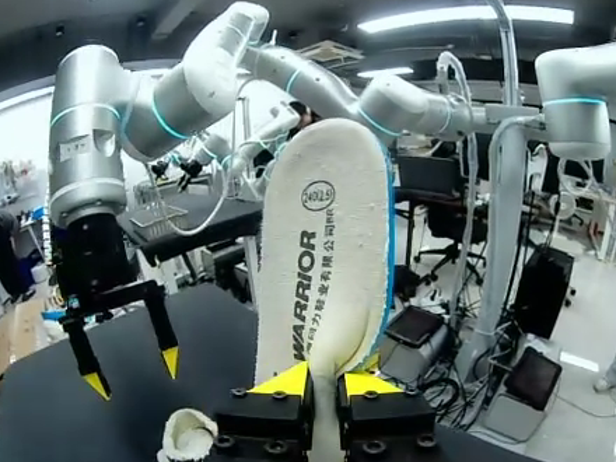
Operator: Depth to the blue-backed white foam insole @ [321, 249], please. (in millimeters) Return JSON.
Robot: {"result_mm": 116}
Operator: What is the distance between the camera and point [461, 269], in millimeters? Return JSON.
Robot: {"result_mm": 1079}
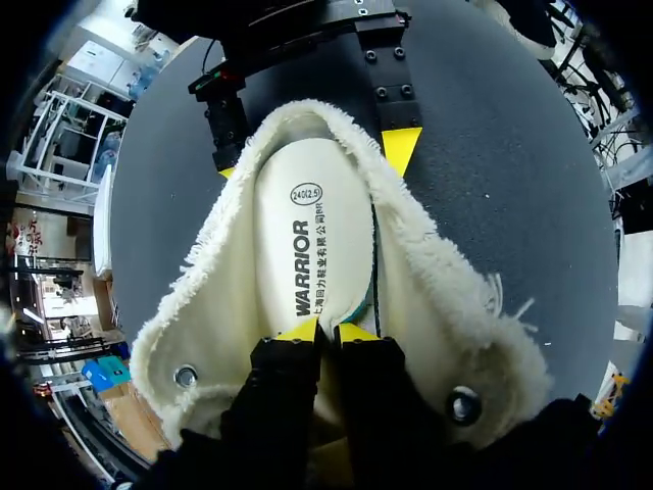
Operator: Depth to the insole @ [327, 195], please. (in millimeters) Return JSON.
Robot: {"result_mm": 100}
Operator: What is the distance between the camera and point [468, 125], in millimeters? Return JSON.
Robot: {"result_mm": 106}
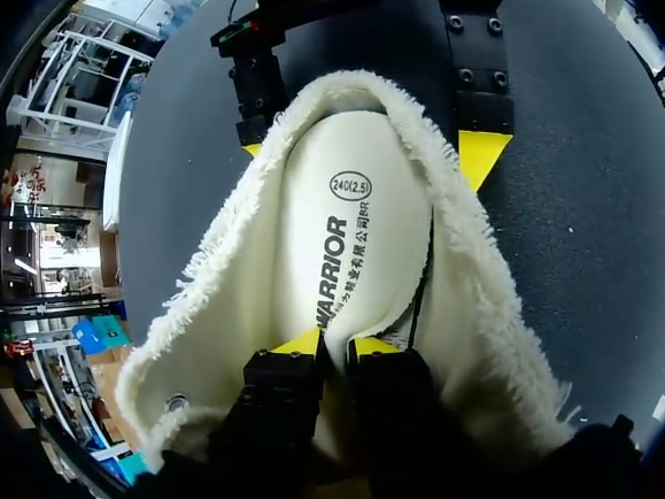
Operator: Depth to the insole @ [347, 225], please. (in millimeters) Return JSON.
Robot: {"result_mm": 88}
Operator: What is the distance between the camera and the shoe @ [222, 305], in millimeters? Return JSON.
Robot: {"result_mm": 66}
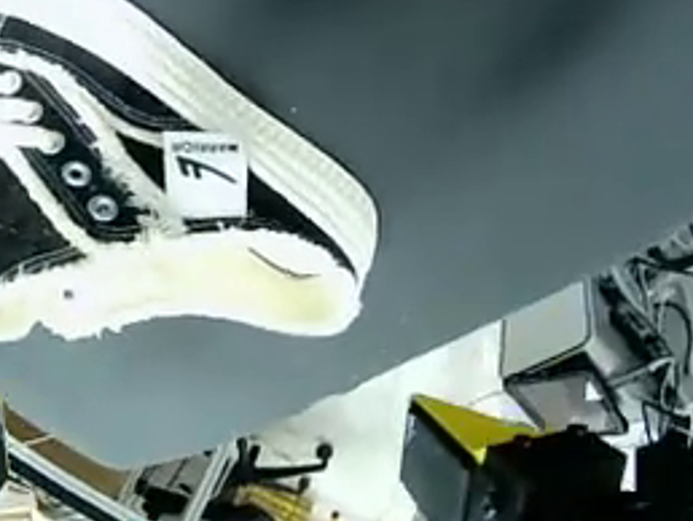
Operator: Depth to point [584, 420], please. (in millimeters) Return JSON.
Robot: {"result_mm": 1083}
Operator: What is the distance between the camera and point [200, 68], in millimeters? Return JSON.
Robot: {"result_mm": 229}
